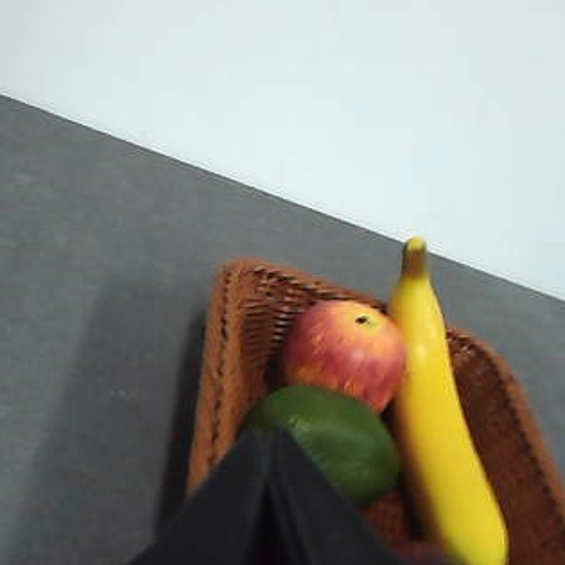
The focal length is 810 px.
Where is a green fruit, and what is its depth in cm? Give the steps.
Pixel: (336, 427)
Edges: (272, 392), (395, 479)
Size in the image = √((395 − 272)² + (479 − 392)²) = 151 px
Actual size ≈ 7.4 cm
Depth = focal length × actual size / size in the image = 810 × 7.4 / 151 = 39.7 cm
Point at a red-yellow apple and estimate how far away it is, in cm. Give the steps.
Pixel: (345, 347)
Edges: (290, 331), (403, 368)
Size in the image = √((403 − 290)² + (368 − 331)²) = 119 px
Actual size ≈ 6.4 cm
Depth = focal length × actual size / size in the image = 810 × 6.4 / 119 = 43.6 cm
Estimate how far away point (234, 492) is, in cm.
10.0
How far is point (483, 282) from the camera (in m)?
0.808
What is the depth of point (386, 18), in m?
0.705
